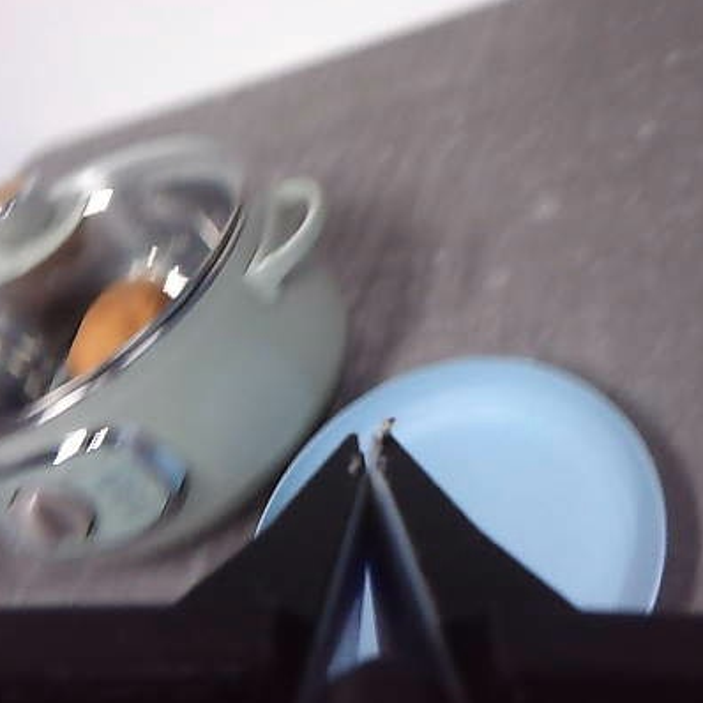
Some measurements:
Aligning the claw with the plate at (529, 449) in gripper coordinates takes 0.08 m right and 0.14 m down.
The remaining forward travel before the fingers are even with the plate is 0.22 m.
